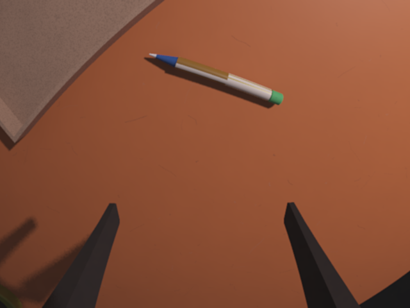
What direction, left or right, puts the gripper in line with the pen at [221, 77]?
right
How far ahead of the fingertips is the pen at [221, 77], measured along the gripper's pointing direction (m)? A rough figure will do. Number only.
0.11
